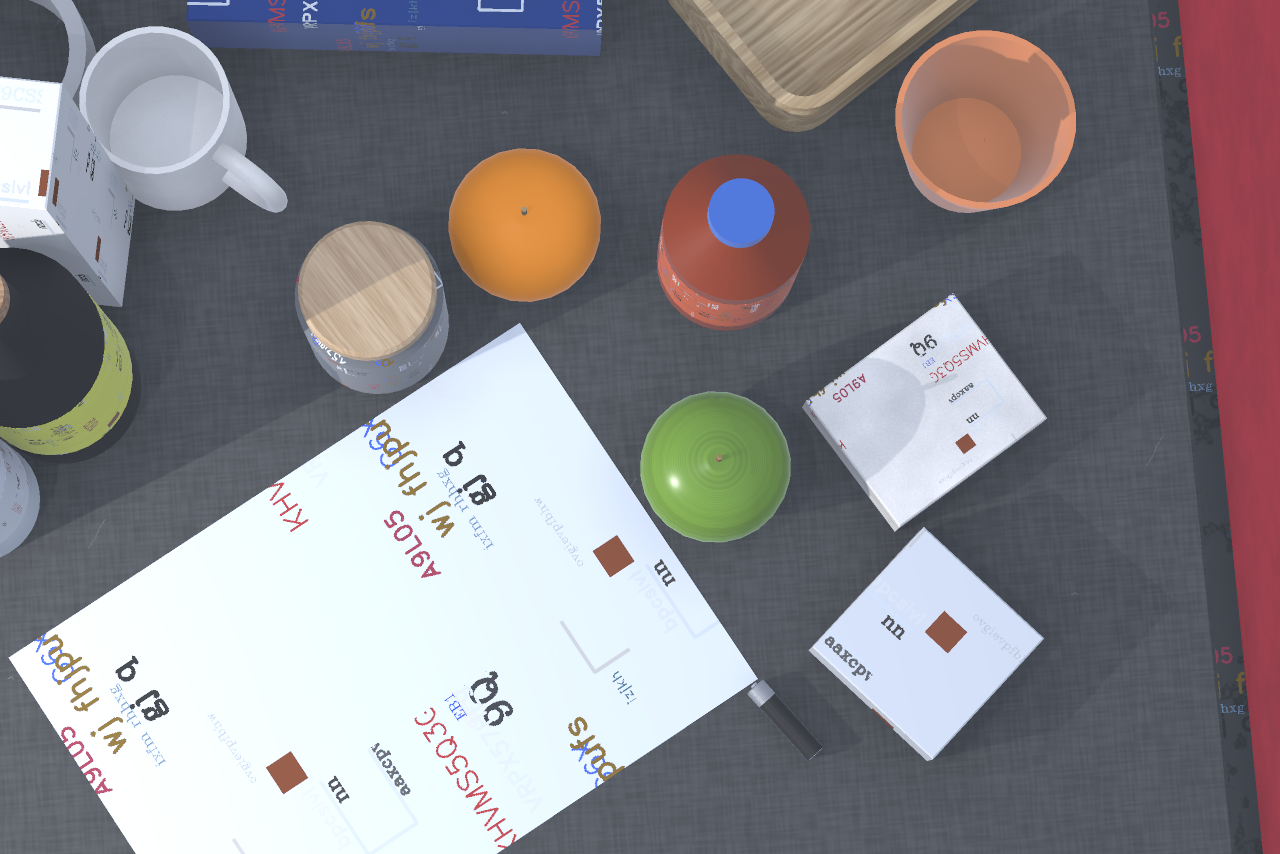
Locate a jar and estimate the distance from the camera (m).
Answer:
[372,307], 1.691 m

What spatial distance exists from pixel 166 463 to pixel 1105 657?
468mm

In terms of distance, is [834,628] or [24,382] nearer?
[24,382]

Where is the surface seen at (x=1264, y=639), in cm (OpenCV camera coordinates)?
(43.0, 14.6, 254.1)

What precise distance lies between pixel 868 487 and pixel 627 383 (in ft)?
0.426

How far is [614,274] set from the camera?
1.816 meters

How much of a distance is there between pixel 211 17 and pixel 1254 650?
1.090 m

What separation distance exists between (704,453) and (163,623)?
279 millimetres

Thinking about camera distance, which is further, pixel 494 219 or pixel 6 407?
pixel 494 219

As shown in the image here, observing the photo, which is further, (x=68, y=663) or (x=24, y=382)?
(x=68, y=663)

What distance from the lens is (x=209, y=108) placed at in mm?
1817

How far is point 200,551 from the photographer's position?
1795 millimetres

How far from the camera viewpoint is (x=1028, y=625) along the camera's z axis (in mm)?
1772

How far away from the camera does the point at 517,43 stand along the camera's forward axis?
5.916ft

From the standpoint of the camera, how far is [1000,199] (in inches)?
70.38

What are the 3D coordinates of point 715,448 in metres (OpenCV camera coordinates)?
(0.036, 0.010, 1.740)

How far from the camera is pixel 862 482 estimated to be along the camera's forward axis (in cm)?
179.3

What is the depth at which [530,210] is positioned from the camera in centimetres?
175.0

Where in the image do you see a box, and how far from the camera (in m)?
[923, 412], 1.785 m
